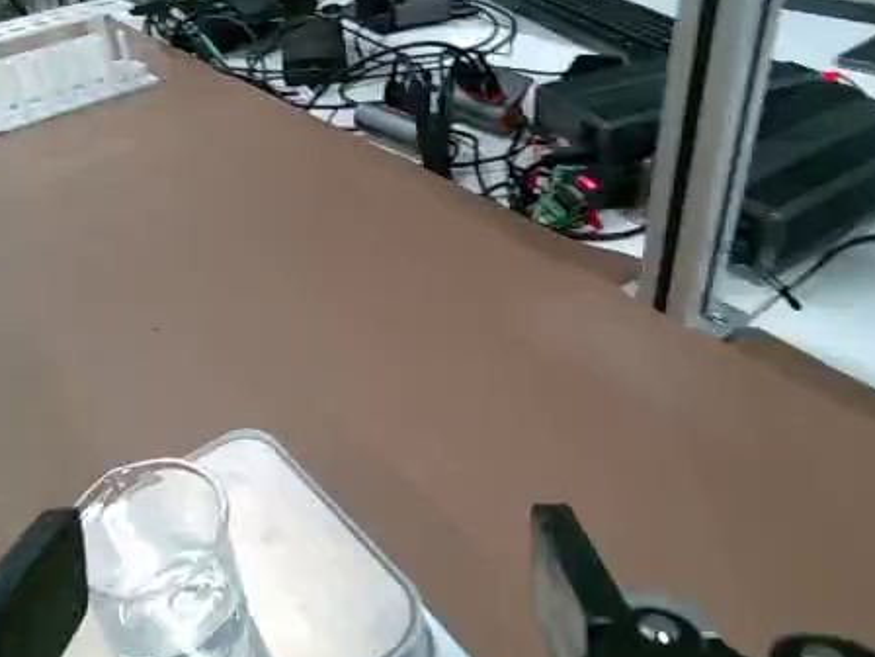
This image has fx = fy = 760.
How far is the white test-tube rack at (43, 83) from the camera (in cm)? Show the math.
Actual size ≈ 8.6 cm
Opposite edges: (43, 41), (66, 112)
Apparent size = √((66 − 43)² + (112 − 41)²) = 75 px
Distance = focal length × actual size / apparent size = 760 × 8.6 / 75 = 87.1 cm
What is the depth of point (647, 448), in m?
0.41
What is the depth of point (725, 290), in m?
0.52
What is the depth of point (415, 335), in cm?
50.5
